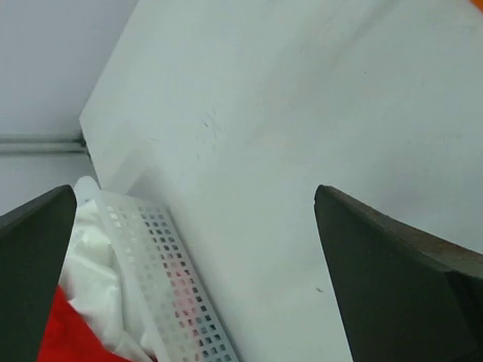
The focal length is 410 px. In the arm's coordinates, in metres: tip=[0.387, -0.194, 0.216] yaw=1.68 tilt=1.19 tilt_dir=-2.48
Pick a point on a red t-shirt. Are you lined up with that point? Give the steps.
Red t-shirt: at (74, 354)
Spot straight below the gripper: (433, 176)
Offset right in the picture ≈ -0.237 m
Offset up in the picture ≈ -0.163 m
Picture right, in the arm's axes = (cos(yaw), sin(yaw)) = (cos(1.68), sin(1.68)) = (-0.109, 0.994)
Picture up, in the arm's axes = (-sin(yaw), cos(yaw)) = (-0.994, -0.109)
Move = offset right · picture right + offset up · picture up = -0.237 · (-0.109, 0.994) + (-0.163) · (-0.994, -0.109) = (0.188, -0.218) m
Goal = tip + move = (0.387, -0.194) + (0.188, -0.218) = (0.575, -0.412) m
Distance to move = √(0.188² + (-0.218)²) = 0.288 m
Lined up (within 0.02 m)? 0.288 ≥ 0.02, so no
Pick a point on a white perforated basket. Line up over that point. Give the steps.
White perforated basket: at (174, 286)
Spot straight below the gripper: (433, 176)
Offset right in the picture ≈ -0.233 m
Offset up in the picture ≈ -0.120 m
Picture right, in the arm's axes = (cos(yaw), sin(yaw)) = (cos(1.68), sin(1.68)) = (-0.109, 0.994)
Picture up, in the arm's axes = (-sin(yaw), cos(yaw)) = (-0.994, -0.109)
Move = offset right · picture right + offset up · picture up = -0.233 · (-0.109, 0.994) + (-0.120) · (-0.994, -0.109) = (0.145, -0.219) m
Goal = tip + move = (0.387, -0.194) + (0.145, -0.219) = (0.532, -0.413) m
Distance to move = √(0.145² + (-0.219)²) = 0.263 m
Already lined up (within 0.02 m)? 0.263 ≥ 0.02, so no
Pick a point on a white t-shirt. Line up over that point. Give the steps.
White t-shirt: at (96, 265)
Spot straight below the gripper: (433, 176)
Offset right in the picture ≈ -0.280 m
Offset up in the picture ≈ -0.099 m
Picture right, in the arm's axes = (cos(yaw), sin(yaw)) = (cos(1.68), sin(1.68)) = (-0.109, 0.994)
Picture up, in the arm's axes = (-sin(yaw), cos(yaw)) = (-0.994, -0.109)
Move = offset right · picture right + offset up · picture up = -0.280 · (-0.109, 0.994) + (-0.099) · (-0.994, -0.109) = (0.129, -0.268) m
Goal = tip + move = (0.387, -0.194) + (0.129, -0.268) = (0.516, -0.462) m
Distance to move = √(0.129² + (-0.268)²) = 0.297 m
Already lined up (within 0.02 m)? 0.297 ≥ 0.02, so no
